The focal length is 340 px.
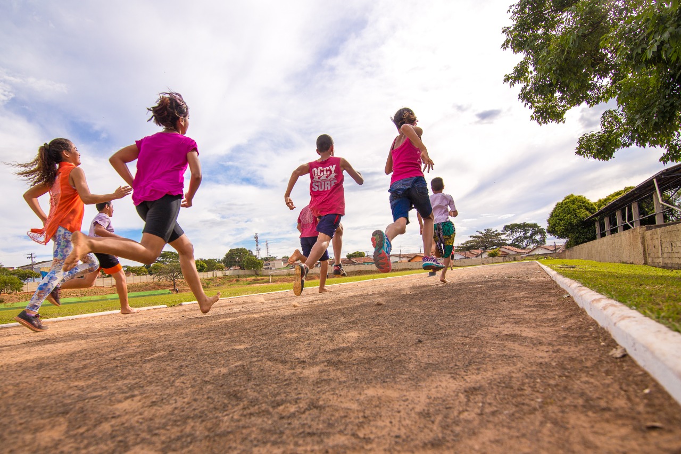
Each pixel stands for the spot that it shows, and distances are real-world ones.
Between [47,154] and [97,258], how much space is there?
1.27 meters

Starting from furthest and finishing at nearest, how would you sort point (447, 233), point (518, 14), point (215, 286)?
point (215, 286)
point (518, 14)
point (447, 233)

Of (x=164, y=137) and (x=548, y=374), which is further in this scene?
(x=164, y=137)

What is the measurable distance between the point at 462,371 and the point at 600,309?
1.11m

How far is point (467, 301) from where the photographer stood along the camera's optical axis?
3492mm

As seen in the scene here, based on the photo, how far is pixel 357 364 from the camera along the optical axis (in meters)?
1.73

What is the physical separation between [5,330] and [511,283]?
21.7 ft

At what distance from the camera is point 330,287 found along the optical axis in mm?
8203

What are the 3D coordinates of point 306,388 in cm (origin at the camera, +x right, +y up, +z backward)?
(-15, -70, -147)

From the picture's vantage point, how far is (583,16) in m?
6.23

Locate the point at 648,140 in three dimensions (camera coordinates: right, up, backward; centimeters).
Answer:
(571, 160, -627)

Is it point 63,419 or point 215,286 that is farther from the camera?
point 215,286

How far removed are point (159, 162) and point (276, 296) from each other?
4.26m

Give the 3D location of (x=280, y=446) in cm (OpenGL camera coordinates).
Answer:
(-19, -68, -105)

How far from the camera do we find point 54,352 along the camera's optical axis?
2.38m

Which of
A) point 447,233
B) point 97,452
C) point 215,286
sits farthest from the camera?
point 215,286

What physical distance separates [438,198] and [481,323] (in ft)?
13.8

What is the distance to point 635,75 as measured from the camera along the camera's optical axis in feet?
19.0

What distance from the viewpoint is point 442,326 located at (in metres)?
2.40

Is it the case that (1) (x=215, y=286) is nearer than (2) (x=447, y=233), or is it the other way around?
(2) (x=447, y=233)

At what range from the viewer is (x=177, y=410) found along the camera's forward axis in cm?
131

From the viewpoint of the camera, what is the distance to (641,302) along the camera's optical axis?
2074mm

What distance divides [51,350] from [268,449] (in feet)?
7.83
